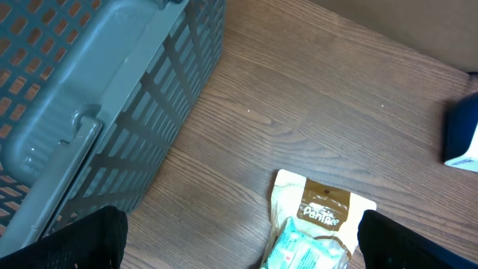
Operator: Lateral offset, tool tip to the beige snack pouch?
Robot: My estimate is 4.9 in right.
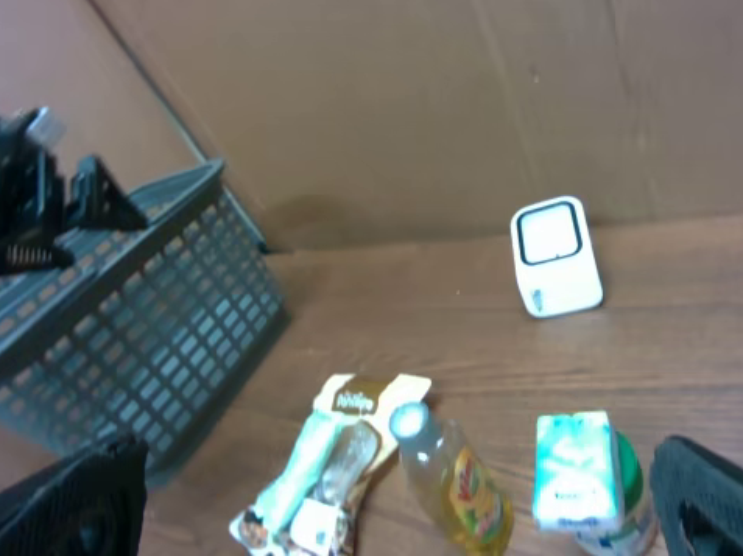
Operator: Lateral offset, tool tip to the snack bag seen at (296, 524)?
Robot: My estimate is 4.4 in left.
